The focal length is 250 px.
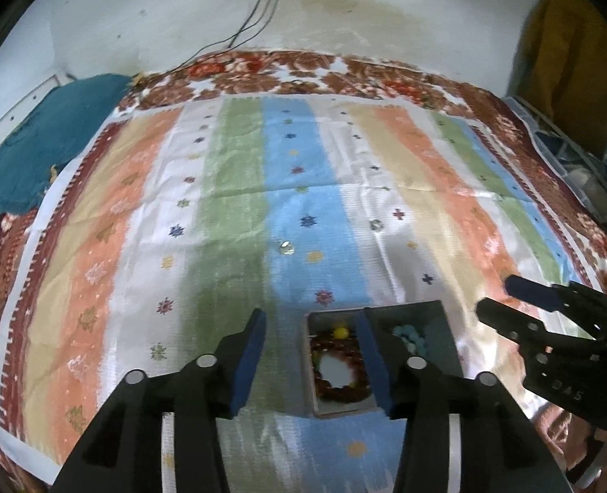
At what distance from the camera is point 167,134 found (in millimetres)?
468

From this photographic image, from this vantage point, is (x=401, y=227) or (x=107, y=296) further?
(x=401, y=227)

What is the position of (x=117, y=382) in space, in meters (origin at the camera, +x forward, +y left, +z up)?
(0.187, 0.207, -0.147)

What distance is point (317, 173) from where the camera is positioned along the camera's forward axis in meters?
0.411

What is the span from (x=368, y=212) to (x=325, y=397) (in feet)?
0.854

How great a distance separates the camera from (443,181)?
1.447 feet

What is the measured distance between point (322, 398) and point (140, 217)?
1.152 feet

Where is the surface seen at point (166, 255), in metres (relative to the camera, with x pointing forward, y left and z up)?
(0.293, 0.180, -0.011)

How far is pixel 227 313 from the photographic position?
0.257 m

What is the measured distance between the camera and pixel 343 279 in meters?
0.300

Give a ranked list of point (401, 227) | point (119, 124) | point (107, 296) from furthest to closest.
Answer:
point (119, 124) → point (401, 227) → point (107, 296)

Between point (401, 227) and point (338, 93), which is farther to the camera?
point (338, 93)

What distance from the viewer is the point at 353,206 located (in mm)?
369

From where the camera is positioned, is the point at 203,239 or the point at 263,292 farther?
the point at 203,239

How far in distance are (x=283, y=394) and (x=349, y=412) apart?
80mm

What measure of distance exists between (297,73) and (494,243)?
753 mm

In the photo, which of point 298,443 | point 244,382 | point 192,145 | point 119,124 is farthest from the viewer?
point 119,124

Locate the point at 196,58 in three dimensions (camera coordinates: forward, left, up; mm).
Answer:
(662, 397, 689)

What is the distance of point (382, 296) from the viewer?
11.33 inches

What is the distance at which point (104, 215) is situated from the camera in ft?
1.064

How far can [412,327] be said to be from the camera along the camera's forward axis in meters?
0.254

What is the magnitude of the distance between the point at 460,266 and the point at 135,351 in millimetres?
447

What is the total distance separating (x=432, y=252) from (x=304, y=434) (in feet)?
0.951
